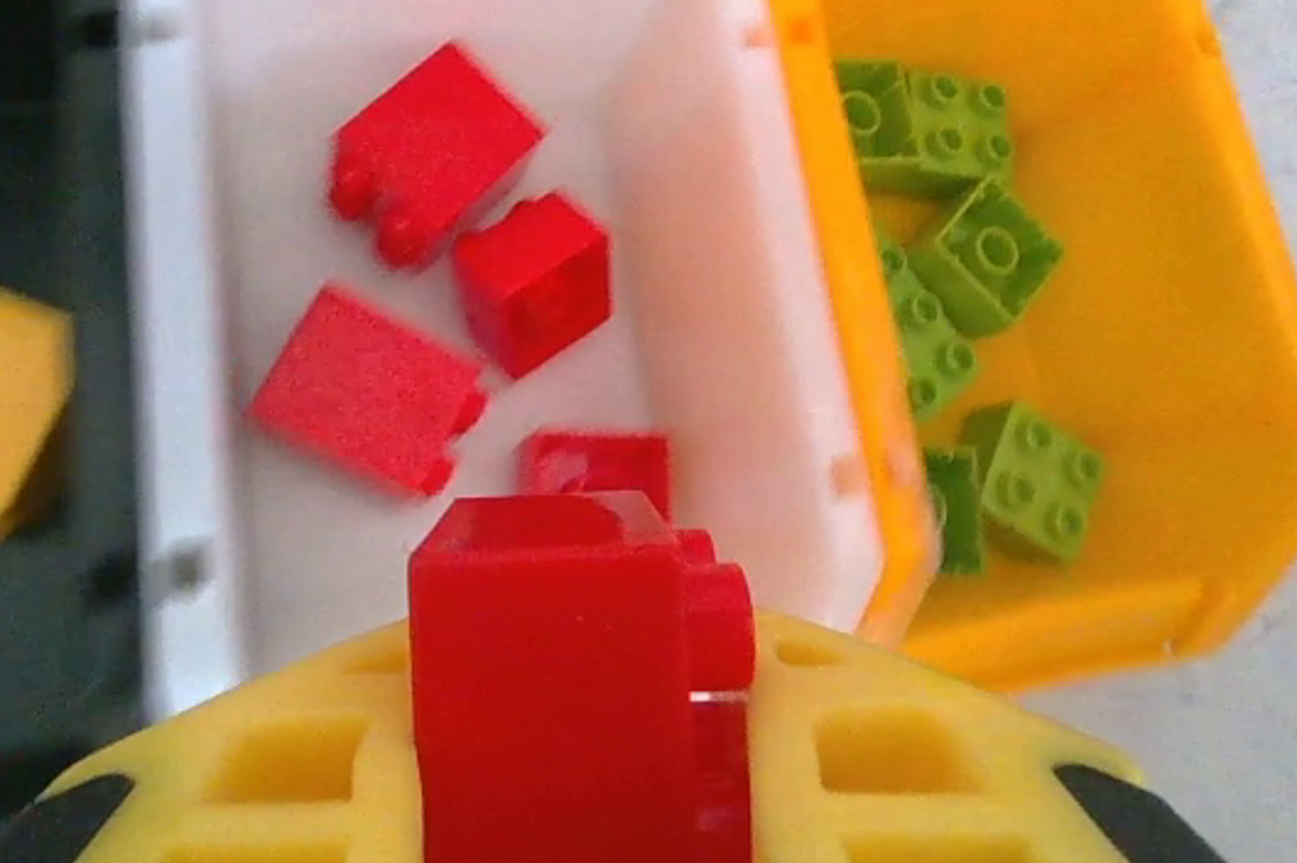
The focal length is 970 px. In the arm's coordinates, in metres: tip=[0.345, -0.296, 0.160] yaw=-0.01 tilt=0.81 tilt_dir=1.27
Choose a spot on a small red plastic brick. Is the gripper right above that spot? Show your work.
Small red plastic brick: at (557, 692)
Spot straight below the gripper: (405, 636)
Offset right in the picture ≈ -0.013 m (measured in the arm's xy plane; from this camera angle, the point appears right of the landing spot)
Offset up in the picture ≈ 0.001 m
Picture right, in the arm's axes = (cos(yaw), sin(yaw)) = (cos(-0.01), sin(-0.01)) = (1.000, -0.010)
Picture up, in the arm's axes = (-sin(yaw), cos(yaw)) = (0.010, 1.000)
Move = offset right * picture right + offset up * picture up = -0.013 * (1.000, -0.010) + 0.001 * (0.010, 1.000) = (-0.013, 0.001) m
Target = tip + move = (0.345, -0.296) + (-0.013, 0.001) = (0.332, -0.295) m
Length of the move = sqrt((-0.013)^2 + 0.001^2) = 0.013 m
Lined up (within 0.02 m)? 0.013 < 0.02, so yes
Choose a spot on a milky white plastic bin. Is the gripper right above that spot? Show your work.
Milky white plastic bin: at (680, 79)
Spot straight below the gripper: (405, 636)
Offset right in the picture ≈ 0.047 m
Offset up in the picture ≈ 0.117 m
Picture right, in the arm's axes = (cos(yaw), sin(yaw)) = (cos(-0.01), sin(-0.01)) = (1.000, -0.010)
Picture up, in the arm's axes = (-sin(yaw), cos(yaw)) = (0.010, 1.000)
Move = offset right * picture right + offset up * picture up = 0.047 * (1.000, -0.010) + 0.117 * (0.010, 1.000) = (0.048, 0.117) m
Target = tip + move = (0.345, -0.296) + (0.048, 0.117) = (0.393, -0.179) m
Length of the move = sqrt(0.048^2 + 0.117^2) = 0.126 m
Lined up (within 0.02 m)? 0.126 >= 0.02, so no
